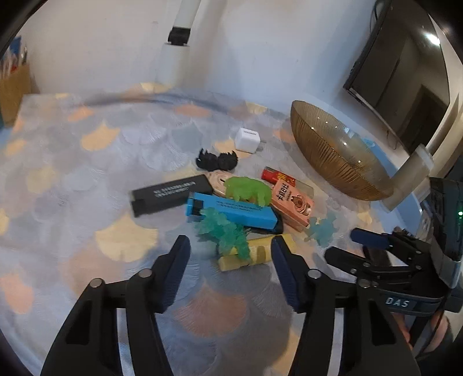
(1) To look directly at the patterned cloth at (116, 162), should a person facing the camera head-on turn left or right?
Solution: right
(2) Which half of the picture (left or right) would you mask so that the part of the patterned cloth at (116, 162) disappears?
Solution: left
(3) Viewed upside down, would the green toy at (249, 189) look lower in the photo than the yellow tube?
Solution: yes
